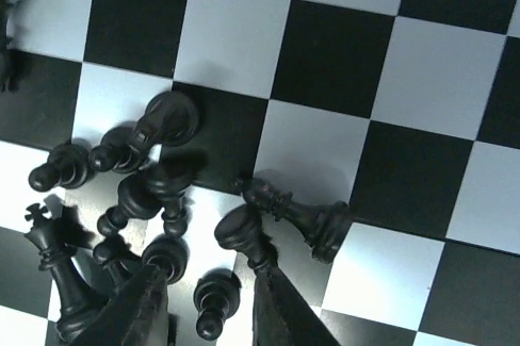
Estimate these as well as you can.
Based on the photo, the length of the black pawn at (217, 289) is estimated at 2 cm.
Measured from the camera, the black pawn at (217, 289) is 14 cm away.
